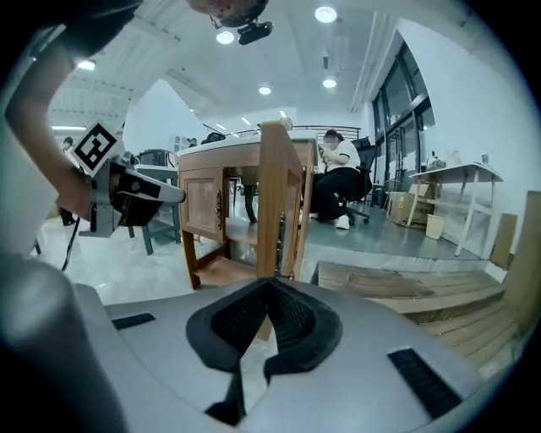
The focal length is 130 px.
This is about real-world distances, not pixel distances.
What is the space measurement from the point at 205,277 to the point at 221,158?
605mm

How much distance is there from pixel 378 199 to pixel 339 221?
12.258 ft

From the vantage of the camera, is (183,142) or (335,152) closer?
(335,152)

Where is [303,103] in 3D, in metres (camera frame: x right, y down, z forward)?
(1.619, -5.284, 4.881)

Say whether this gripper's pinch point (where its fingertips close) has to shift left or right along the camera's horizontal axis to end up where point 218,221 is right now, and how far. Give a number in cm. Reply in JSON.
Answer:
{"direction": "left", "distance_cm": 19.4}

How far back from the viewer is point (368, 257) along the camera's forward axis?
2.121ft

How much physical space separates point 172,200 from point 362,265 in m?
0.92

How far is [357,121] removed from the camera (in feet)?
14.27

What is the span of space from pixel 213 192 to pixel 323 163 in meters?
1.40

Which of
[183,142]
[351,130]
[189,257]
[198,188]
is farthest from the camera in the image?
[351,130]

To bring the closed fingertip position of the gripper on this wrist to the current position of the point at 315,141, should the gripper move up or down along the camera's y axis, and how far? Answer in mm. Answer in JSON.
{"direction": "up", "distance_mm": 251}

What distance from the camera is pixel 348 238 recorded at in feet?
2.82

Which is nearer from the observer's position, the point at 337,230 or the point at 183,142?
the point at 337,230

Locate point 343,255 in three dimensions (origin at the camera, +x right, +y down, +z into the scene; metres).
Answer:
(0.442, 0.253, 0.685)

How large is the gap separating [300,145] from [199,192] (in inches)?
17.03

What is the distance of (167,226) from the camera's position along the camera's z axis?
1.08 meters

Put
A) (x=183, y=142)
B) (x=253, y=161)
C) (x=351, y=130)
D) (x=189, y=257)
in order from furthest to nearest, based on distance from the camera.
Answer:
(x=351, y=130), (x=183, y=142), (x=189, y=257), (x=253, y=161)

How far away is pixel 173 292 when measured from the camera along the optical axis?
23.06 inches

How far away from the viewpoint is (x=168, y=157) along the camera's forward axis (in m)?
2.13

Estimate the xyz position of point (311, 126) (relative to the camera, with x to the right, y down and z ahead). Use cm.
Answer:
(195.3, -412.5, 517.6)

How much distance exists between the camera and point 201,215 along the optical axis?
0.51 m

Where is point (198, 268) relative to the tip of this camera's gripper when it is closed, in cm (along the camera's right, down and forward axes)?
(-41.9, 27.2, 55.8)

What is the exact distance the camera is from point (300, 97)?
468.9 centimetres

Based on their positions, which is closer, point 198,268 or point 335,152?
point 198,268

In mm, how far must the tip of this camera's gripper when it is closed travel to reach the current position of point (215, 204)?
427

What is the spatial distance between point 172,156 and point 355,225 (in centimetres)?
354.6

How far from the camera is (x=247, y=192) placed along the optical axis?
1.975ft
